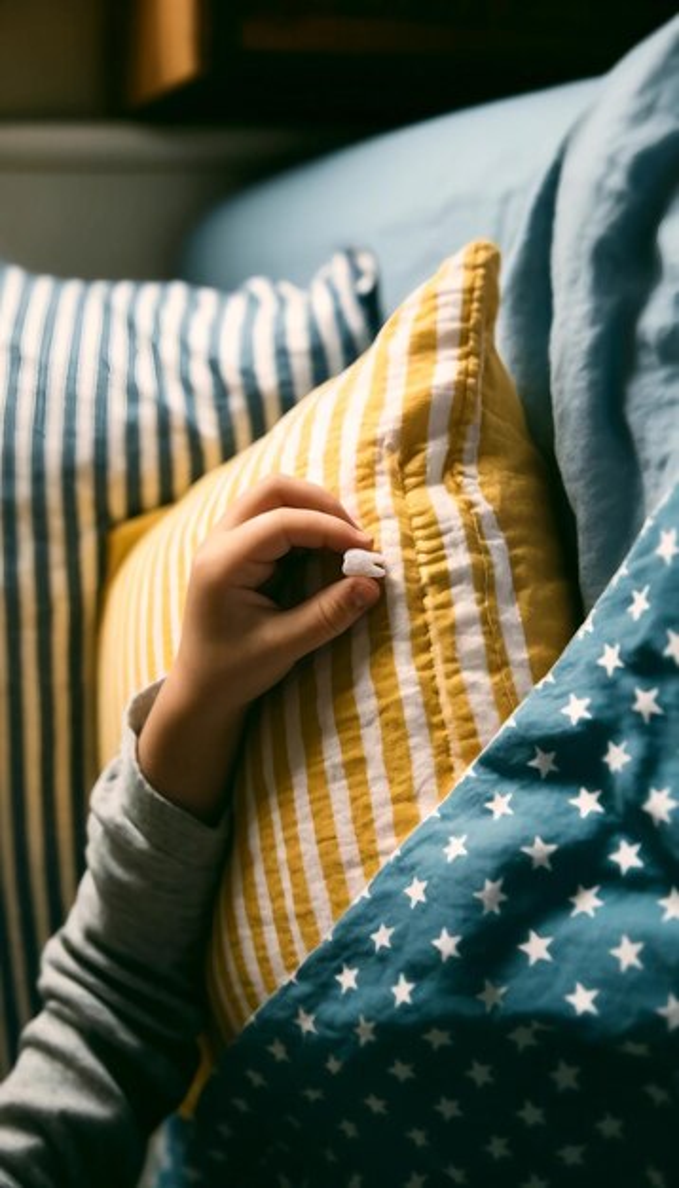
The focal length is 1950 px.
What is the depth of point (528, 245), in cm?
90.0
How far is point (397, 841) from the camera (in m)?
0.757
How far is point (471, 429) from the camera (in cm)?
81.2
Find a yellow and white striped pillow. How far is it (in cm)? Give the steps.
Position in the image: (395, 659)
Edges: (224, 1035), (492, 249)
Size in the image = sqrt((492 - 224)^2 + (1035 - 249)^2) = 830 px
Physical size ≈ 34.0 cm
Depth = focal length * physical size / size in the image = 1950 * 34.0 / 830 = 79.9 cm
